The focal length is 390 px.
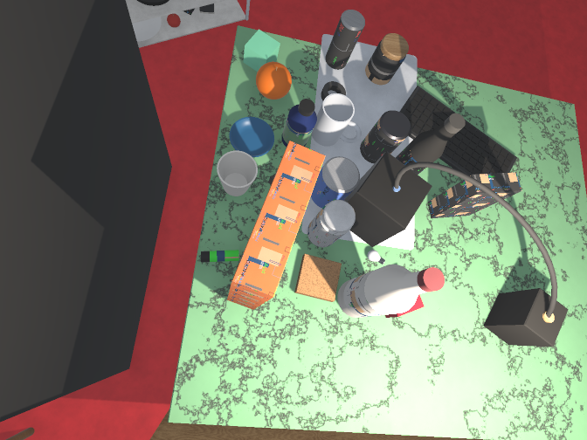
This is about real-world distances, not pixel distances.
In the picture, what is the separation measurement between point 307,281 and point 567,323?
60.3 centimetres

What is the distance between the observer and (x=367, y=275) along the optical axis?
2.110ft

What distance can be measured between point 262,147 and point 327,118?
0.153 meters

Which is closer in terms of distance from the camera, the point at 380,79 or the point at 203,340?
the point at 203,340

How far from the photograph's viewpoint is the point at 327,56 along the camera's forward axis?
0.901 meters

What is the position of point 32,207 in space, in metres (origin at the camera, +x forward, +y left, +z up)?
(0.622, 0.409, 0.020)

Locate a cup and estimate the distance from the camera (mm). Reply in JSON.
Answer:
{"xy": [237, 172], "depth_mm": 794}

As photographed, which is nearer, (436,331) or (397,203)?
(397,203)

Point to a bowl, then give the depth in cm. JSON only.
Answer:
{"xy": [252, 136], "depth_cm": 82.6}

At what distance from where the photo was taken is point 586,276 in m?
0.889

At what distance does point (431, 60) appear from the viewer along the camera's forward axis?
2220 mm

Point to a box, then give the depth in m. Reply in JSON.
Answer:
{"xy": [318, 278], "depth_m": 0.751}

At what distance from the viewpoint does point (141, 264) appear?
145.6 cm

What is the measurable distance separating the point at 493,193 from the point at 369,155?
0.993ft

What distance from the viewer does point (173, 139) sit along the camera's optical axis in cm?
180.1

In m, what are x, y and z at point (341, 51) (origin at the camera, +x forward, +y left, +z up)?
(0.856, -0.107, 0.373)

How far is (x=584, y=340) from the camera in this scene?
84.3 cm

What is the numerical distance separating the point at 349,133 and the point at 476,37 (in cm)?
199.3

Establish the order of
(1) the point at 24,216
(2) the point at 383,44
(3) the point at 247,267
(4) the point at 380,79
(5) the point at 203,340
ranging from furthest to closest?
(4) the point at 380,79
(2) the point at 383,44
(5) the point at 203,340
(1) the point at 24,216
(3) the point at 247,267

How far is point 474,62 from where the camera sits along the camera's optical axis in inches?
89.70
